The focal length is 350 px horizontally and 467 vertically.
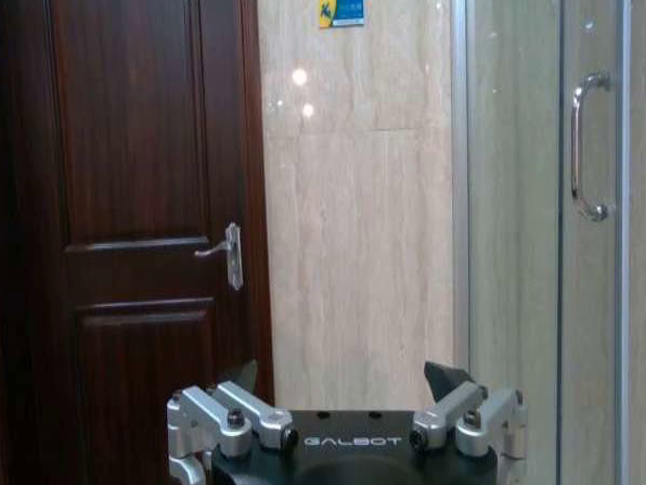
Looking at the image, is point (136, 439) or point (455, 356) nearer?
point (455, 356)

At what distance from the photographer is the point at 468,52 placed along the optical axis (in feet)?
2.953

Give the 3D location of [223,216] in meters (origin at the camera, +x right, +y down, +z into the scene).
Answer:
(-0.298, -0.057, 1.039)

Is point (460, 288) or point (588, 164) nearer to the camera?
point (588, 164)

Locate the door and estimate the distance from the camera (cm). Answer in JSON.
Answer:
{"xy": [126, 207], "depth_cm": 103.5}

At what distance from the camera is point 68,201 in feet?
3.375

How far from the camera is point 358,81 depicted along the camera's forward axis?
935 mm

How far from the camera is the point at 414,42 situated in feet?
3.065

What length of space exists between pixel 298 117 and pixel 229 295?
0.445m

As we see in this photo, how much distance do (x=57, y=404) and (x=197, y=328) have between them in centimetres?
47.1

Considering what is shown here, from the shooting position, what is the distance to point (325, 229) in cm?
94.6

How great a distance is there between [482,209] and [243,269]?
682mm

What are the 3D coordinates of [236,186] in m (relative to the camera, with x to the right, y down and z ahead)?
(-0.257, -0.124, 1.036)

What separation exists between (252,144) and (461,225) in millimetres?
576

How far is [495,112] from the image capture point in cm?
89.2

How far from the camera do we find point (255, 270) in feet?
3.053

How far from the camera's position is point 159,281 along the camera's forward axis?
3.426 feet
